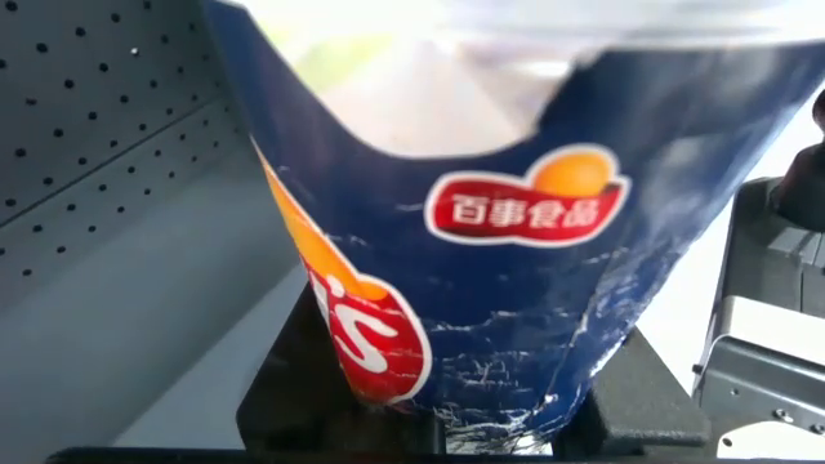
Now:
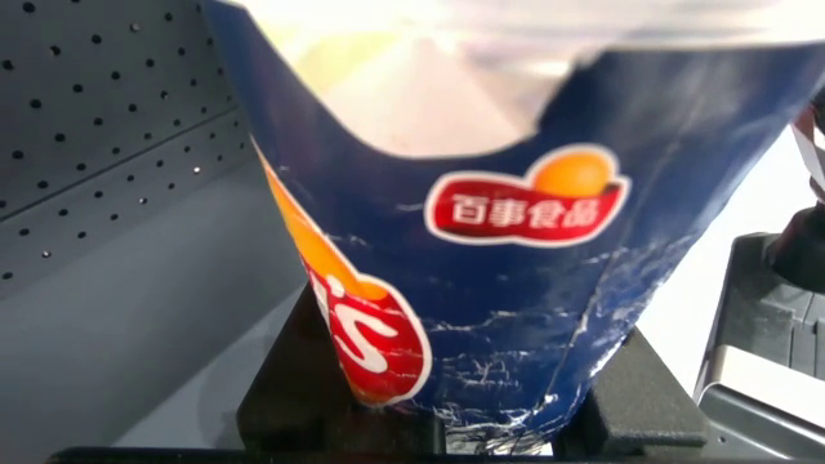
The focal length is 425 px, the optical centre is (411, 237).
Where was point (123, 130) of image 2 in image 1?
[117, 123]
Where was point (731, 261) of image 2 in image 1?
[739, 210]
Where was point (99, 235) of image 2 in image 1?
[106, 227]
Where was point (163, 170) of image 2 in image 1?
[161, 160]
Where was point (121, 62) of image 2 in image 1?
[107, 54]
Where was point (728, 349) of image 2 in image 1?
[736, 300]
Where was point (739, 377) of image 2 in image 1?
[748, 327]
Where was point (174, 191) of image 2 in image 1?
[174, 180]
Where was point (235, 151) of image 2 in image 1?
[229, 136]
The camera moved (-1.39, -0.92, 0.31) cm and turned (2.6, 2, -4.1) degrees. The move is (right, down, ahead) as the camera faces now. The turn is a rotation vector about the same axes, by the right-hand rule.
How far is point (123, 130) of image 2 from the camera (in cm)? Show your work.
In image 1: (117, 123)
Lens distortion: small
Corrected for the turn = (117, 123) rotated by (-2.6, -2, 4.1) degrees = (107, 119)
Parallax in x = 107 - 123 = -16 px
Pixels from centre = 107 - 411 = -304 px
Depth = (focal length * move right - pixels from centre * move ahead) / parallax = (425 * (-1.39) - (-304) * 0.31) / (-16) = (-590.75 - (-94.24)) / (-16) = -496.51 / (-16) = 31.0 cm
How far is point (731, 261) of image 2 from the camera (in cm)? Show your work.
In image 1: (739, 210)
Lens distortion: small
Corrected for the turn = (739, 210) rotated by (-2.6, -2, 4.1) degrees = (716, 252)
Parallax in x = 716 - 731 = -15 px
Pixels from centre = 716 - 411 = 305 px
Depth = (focal length * move right - pixels from centre * move ahead) / parallax = (425 * (-1.39) - 305 * 0.31) / (-15) = (-590.75 - 94.55) / (-15) = -685.3 / (-15) = 45.7 cm
